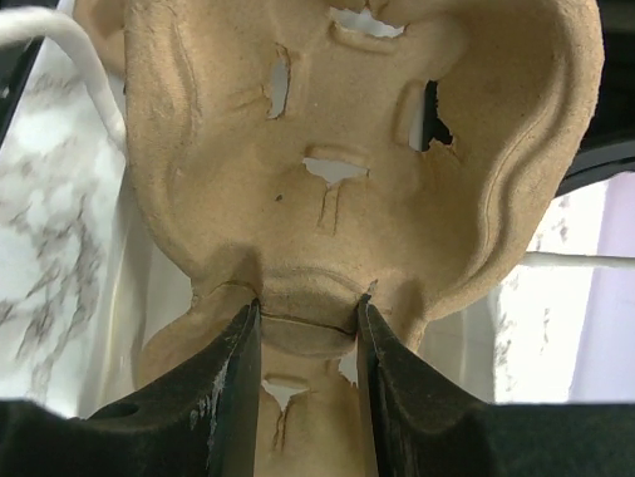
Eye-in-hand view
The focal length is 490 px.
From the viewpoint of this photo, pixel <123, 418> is 2.8 in away.
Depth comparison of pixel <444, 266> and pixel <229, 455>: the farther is pixel <444, 266>.
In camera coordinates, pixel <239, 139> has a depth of 5.6 in.
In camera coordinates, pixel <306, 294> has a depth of 5.6 in.
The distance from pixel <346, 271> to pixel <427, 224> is 1.2 in.
